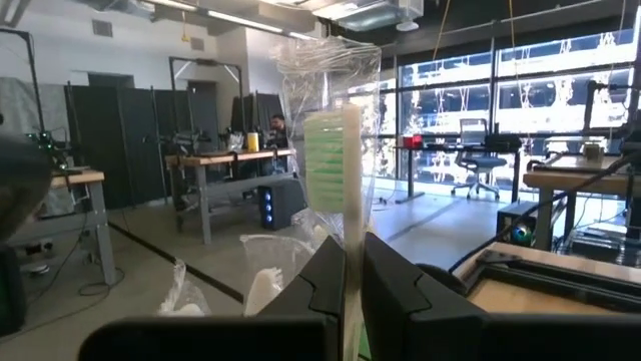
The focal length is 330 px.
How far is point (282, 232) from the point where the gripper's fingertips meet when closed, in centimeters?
327.4

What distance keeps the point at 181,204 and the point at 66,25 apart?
2.54 metres

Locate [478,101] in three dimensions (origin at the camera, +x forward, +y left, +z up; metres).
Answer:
(4.062, -1.959, 1.029)

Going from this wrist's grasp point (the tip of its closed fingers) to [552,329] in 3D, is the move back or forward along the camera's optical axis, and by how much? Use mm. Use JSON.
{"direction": "back", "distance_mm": 75}

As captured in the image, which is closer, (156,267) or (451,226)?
(156,267)

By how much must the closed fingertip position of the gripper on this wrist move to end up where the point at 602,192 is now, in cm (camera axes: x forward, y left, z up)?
(126.8, -119.2, -1.7)

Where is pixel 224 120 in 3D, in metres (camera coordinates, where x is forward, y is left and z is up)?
(4.095, 1.234, 0.792)

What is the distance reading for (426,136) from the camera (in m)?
4.49

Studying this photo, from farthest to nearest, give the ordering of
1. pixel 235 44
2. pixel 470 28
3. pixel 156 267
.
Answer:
pixel 235 44, pixel 470 28, pixel 156 267

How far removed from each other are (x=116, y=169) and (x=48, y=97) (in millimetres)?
1034

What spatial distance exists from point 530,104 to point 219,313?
388.2cm

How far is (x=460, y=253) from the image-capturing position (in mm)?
2618

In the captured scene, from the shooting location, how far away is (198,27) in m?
4.65

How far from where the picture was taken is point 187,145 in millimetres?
3410

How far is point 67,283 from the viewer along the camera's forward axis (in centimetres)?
241.0

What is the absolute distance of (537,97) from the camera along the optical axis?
144.24 inches

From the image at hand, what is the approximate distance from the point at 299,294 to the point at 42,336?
2465mm

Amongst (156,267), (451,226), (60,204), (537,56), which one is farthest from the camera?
(537,56)

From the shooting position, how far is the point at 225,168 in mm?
3485

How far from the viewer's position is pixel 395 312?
64 millimetres

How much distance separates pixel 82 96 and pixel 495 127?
16.287 feet

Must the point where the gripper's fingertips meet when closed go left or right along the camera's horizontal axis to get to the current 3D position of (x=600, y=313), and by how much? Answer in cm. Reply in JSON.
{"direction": "right", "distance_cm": 35.9}

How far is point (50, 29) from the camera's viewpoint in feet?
12.12

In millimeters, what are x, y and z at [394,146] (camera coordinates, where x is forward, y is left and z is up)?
(4385, -966, 495)

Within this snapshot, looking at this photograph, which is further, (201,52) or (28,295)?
(201,52)

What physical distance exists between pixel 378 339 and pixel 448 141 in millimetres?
4557
